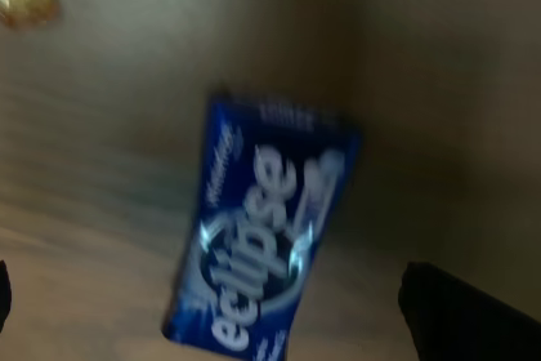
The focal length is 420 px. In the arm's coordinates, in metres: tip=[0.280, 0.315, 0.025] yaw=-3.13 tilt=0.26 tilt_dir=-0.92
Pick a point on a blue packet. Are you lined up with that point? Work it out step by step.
Blue packet: at (262, 235)
Where the gripper would land: (223, 216)
Gap right in the image ≈ 0.011 m
Gap up in the image ≈ -0.005 m
Image right, in the arm's axes = (cos(yaw), sin(yaw)) = (cos(-3.13), sin(-3.13)) = (-1.000, -0.012)
Image up, in the arm's axes = (-sin(yaw), cos(yaw)) = (0.012, -1.000)
Move = gap right * image right + gap up * image up = 0.011 * (-1.000, -0.012) + (-0.005) * (0.012, -1.000) = (-0.011, 0.005) m
Target = tip + move = (0.280, 0.315) + (-0.011, 0.005) = (0.269, 0.320) m
Distance to move = sqrt((-0.011)^2 + 0.005^2) = 0.012 m
Lined up (within 0.02 m)? 0.012 < 0.02, so yes
